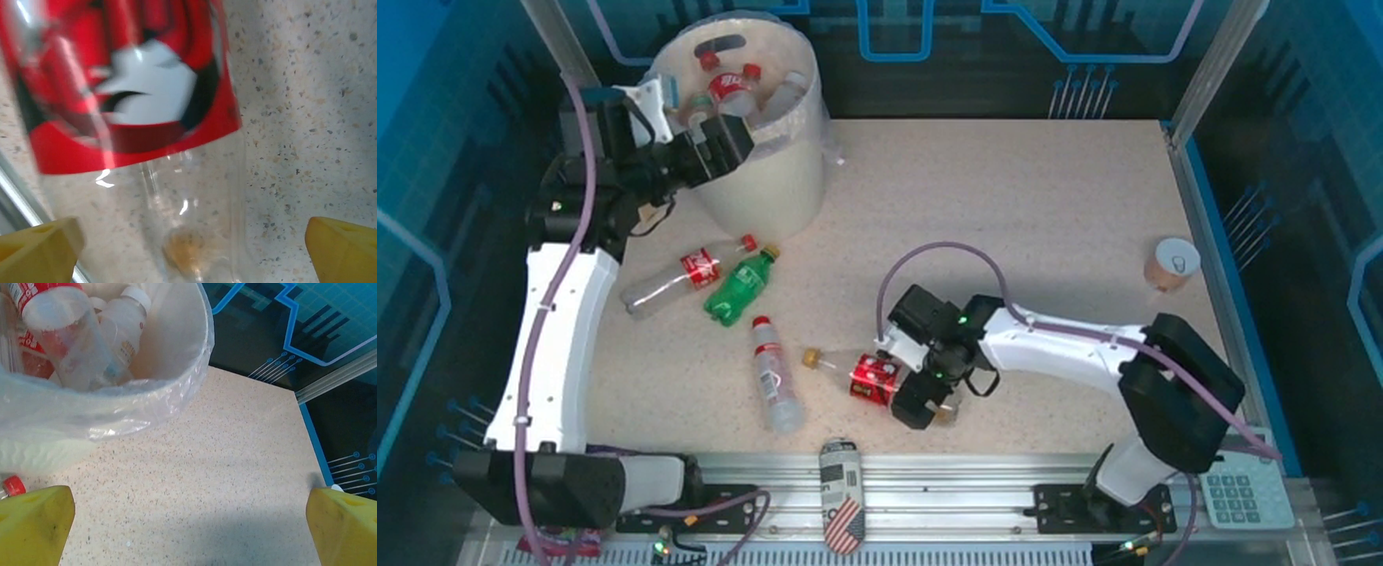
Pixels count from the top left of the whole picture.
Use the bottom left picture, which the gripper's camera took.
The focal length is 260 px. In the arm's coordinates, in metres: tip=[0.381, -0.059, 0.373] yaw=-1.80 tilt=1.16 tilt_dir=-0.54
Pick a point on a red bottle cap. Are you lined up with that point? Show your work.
Red bottle cap: pixel (12, 485)
Where the gripper would land if it went straight down: (37, 553)
Offset right in the image ≈ -0.056 m
Offset up in the image ≈ 0.072 m
Image right, in the arm's axes = (cos(yaw), sin(yaw)) = (cos(-1.80), sin(-1.80)) = (-0.227, -0.974)
Image up, in the arm's axes = (-sin(yaw), cos(yaw)) = (0.974, -0.227)
Move = offset right · image right + offset up · image up = -0.056 · (-0.227, -0.974) + 0.072 · (0.974, -0.227) = (0.083, 0.038) m
Goal = tip + move = (0.381, -0.059) + (0.083, 0.038) = (0.464, -0.021) m
Distance to move = √(0.083² + 0.038²) = 0.091 m
Lined up (within 0.02 m)? 0.091 ≥ 0.02, so no
